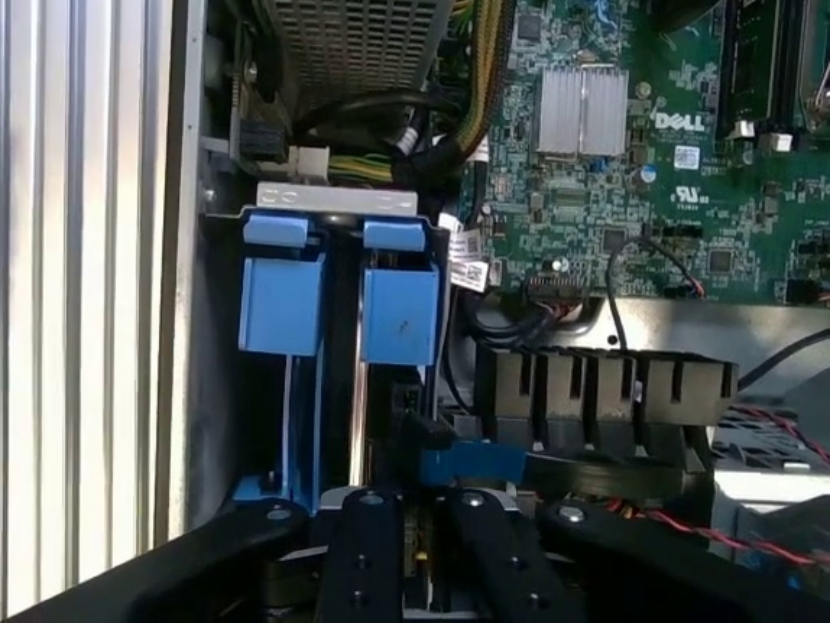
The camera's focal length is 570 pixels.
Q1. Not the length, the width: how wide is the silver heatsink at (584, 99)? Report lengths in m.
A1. 0.04 meters

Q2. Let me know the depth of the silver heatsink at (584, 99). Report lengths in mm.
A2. 287 millimeters

